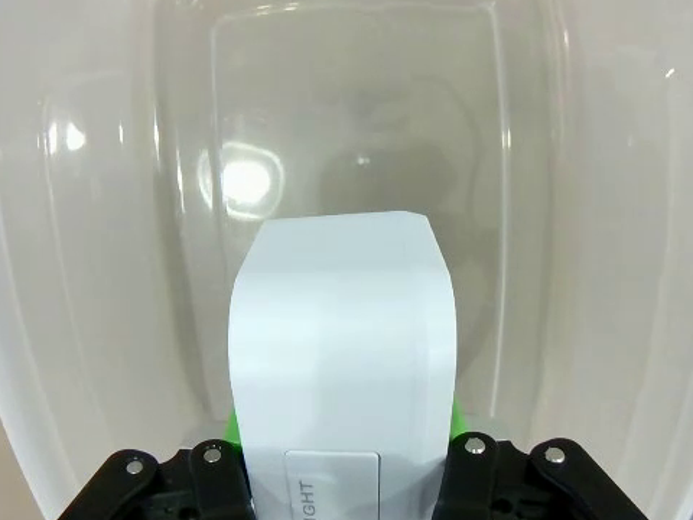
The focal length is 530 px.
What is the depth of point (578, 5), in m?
0.172
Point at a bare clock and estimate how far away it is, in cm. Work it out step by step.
Location: (341, 318)
Endpoints: (231, 389), (454, 389)
Apparent size = 454 - 231 = 223 px
Physical size ≈ 4.2 cm
Depth = focal length · physical size / apparent size = 530 · 4.2 / 223 = 10.0 cm
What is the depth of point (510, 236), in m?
0.211
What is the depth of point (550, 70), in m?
0.190
